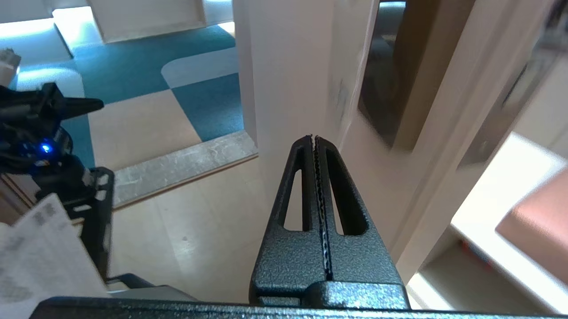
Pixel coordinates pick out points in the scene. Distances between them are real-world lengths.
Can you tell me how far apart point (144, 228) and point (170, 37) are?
2166 mm

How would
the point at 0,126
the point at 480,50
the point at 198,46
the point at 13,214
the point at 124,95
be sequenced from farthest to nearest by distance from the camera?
the point at 198,46 > the point at 124,95 > the point at 13,214 > the point at 0,126 > the point at 480,50

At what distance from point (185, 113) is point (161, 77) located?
1.866 ft

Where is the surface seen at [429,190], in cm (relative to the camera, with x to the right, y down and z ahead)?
(12.1, 2.4, 23.9)

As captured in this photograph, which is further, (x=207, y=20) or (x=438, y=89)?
(x=207, y=20)

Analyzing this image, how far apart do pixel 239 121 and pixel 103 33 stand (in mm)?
1845

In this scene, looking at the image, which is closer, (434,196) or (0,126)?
(434,196)

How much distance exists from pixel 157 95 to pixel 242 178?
1.005 m

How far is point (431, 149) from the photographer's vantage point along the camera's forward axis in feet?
0.699

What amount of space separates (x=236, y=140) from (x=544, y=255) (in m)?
1.327

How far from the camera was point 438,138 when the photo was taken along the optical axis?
20.4 cm

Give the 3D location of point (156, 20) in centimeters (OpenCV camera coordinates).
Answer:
(-124.7, -136.7, 273.0)

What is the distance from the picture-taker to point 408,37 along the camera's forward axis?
0.645ft

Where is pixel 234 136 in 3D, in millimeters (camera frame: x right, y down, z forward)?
(-287, -141, 1617)

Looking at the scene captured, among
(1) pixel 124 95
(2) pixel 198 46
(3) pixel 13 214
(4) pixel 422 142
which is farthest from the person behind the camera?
(2) pixel 198 46

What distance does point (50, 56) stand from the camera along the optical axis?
2.287 m

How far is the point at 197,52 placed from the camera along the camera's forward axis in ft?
8.050

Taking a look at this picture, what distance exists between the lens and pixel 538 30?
15.0cm

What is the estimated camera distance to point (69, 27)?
8.514 ft

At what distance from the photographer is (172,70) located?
2214 millimetres

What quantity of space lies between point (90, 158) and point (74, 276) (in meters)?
1.299

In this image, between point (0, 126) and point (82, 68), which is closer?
point (0, 126)

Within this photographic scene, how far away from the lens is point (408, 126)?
22.2cm
